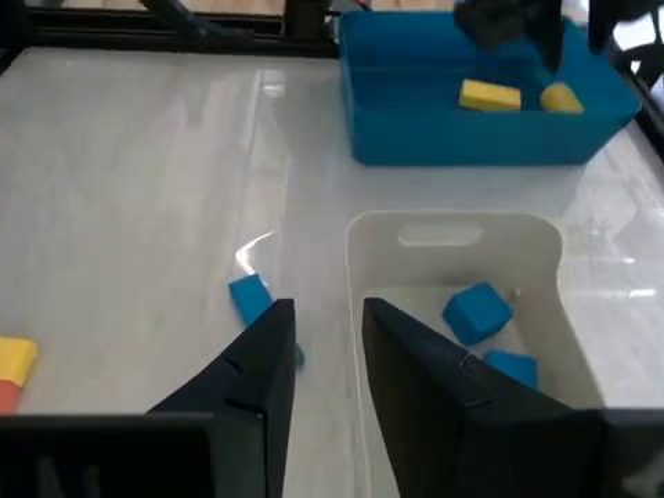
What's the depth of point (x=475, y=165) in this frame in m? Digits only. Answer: 0.435
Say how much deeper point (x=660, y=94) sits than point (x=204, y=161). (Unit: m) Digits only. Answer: 0.104
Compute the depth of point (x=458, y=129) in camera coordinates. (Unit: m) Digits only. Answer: 0.394
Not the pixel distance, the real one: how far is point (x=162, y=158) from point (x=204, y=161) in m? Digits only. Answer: 0.040
